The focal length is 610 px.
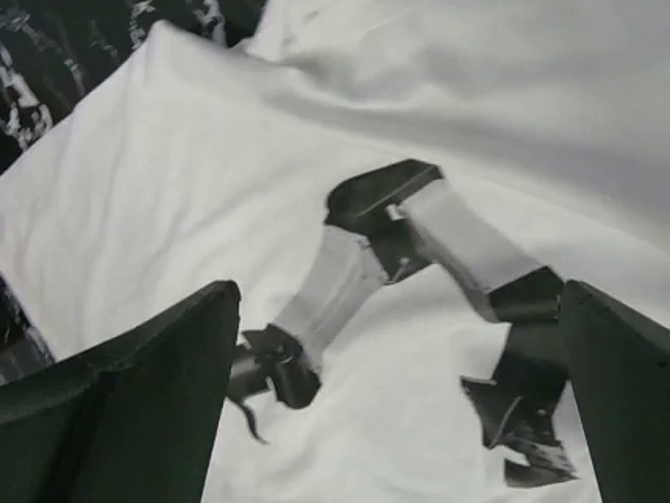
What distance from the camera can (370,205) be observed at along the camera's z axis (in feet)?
1.076

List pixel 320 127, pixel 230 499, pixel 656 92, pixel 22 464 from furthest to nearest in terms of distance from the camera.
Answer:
pixel 230 499 → pixel 320 127 → pixel 656 92 → pixel 22 464

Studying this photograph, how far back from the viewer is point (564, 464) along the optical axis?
304mm

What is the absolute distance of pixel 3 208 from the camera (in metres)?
0.532

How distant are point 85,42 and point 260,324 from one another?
0.214 m

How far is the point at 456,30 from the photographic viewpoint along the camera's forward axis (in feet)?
0.865

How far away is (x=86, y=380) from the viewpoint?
0.297 feet

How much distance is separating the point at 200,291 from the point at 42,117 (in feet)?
1.258

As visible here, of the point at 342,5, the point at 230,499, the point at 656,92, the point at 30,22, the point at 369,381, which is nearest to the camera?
the point at 656,92

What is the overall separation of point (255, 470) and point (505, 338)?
260 millimetres

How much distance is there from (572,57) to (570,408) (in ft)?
0.545

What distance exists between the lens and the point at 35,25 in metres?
0.426

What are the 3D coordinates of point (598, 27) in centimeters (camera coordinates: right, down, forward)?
(10.6, -9.1, 23.2)

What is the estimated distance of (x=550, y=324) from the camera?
0.942ft

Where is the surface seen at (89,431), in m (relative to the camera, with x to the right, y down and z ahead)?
(-0.031, 0.023, 0.084)

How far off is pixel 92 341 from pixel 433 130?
372 mm

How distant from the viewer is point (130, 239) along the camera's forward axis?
1.488ft

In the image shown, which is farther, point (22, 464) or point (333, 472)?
point (333, 472)

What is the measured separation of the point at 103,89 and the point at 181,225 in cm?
10.1

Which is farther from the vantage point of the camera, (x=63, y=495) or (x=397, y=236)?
(x=397, y=236)

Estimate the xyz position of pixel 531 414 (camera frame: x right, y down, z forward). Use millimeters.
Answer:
(99, 82, 304)

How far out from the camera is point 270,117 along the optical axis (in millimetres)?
334

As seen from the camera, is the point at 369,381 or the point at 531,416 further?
the point at 369,381
